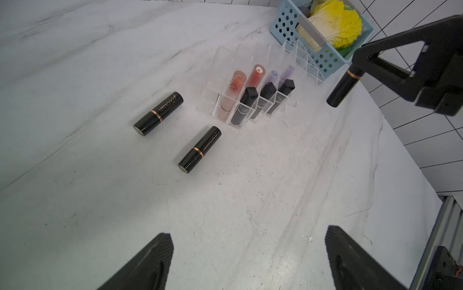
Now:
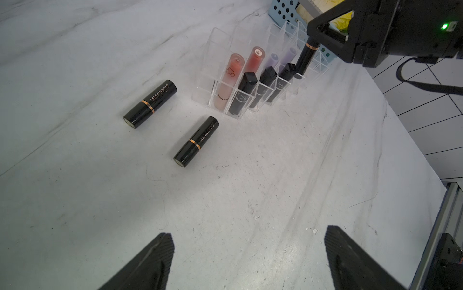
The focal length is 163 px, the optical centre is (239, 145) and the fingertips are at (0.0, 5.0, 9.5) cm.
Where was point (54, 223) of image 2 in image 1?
[66, 221]
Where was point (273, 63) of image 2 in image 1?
[272, 79]
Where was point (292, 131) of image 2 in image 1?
[290, 141]
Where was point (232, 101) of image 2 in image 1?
[234, 113]
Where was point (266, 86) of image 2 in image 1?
[266, 99]
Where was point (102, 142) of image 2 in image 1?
[113, 147]
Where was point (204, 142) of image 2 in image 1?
[207, 150]
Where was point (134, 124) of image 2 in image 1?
[143, 132]
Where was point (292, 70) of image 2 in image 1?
[291, 86]
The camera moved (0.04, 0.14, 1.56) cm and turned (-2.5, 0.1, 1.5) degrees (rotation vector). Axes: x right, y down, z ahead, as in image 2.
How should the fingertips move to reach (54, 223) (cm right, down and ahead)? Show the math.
Same point in image 1: (66, 221)
Lens distortion: small
Corrected for the turn = (66, 221) rotated by (2.5, -0.1, -1.5) degrees = (71, 217)
Parallax in x = 71 - 54 = 17 px
Pixels from centre = 71 - 239 = -168 px
Depth = (focal length * move right - pixels from centre * move ahead) / parallax = (163 * 0.04 - (-168) * 1.56) / 17 = (6.52 - (-262.08)) / 17 = 268.6 / 17 = 15.8 cm
Right of the camera: about -18.1 cm
Down from the camera: about 7.0 cm
Offset = (right, down, depth) - fingertips = (-18.1, 7.0, 15.8) - (0.0, 5.0, 9.5) = (-18.1, 2.0, 6.3) cm
Between the fingers? no
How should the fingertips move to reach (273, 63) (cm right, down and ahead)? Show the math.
Same point in image 1: (272, 79)
Lens distortion: small
Corrected for the turn = (272, 79) rotated by (2.5, -0.1, -1.5) degrees = (270, 70)
Parallax in y = 70 - 63 = 7 px, too small to triangulate
Depth: about 23.9 cm
Right of the camera: about 4.9 cm
Down from the camera: about -11.2 cm
Offset = (right, down, depth) - fingertips = (4.9, -11.2, 23.9) - (0.0, 5.0, 9.5) = (4.9, -16.2, 14.4) cm
Between the fingers? no
